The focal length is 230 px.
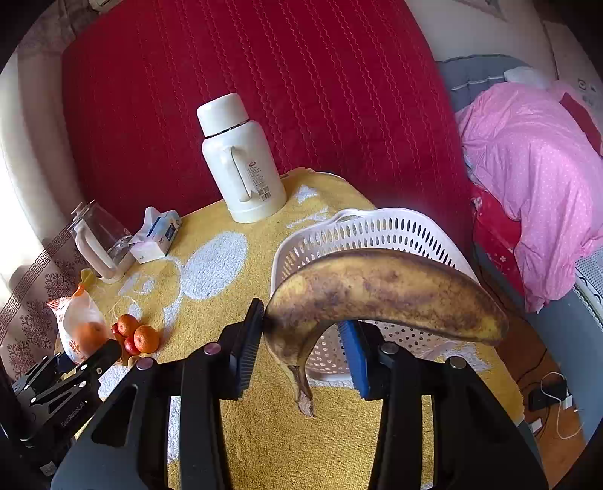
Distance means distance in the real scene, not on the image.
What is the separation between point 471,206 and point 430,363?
46.59 inches

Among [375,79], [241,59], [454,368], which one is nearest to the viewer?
[454,368]

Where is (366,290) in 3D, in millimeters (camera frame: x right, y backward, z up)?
(24, -80, -16)

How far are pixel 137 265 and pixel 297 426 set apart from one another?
495 mm

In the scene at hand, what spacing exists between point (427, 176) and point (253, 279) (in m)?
0.856

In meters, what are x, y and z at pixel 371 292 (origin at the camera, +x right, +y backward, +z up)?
(0.026, -0.079, -0.016)

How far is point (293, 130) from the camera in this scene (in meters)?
0.767

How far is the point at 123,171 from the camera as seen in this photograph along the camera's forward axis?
73.7 cm

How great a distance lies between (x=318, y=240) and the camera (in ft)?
0.825

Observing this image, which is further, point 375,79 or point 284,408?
point 375,79

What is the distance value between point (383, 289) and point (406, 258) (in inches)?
0.59

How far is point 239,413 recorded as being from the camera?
0.178 meters

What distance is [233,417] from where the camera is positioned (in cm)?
17.5

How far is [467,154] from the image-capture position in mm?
866

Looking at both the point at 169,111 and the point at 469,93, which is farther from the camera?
the point at 469,93

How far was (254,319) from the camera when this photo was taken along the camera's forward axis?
0.330 feet

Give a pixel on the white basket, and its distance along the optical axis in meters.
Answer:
(377, 230), 0.249 meters

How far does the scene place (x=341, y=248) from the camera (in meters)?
0.258

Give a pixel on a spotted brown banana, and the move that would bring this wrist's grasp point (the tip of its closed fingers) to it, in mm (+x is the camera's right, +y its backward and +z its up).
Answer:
(384, 294), offset (29, 52, 20)
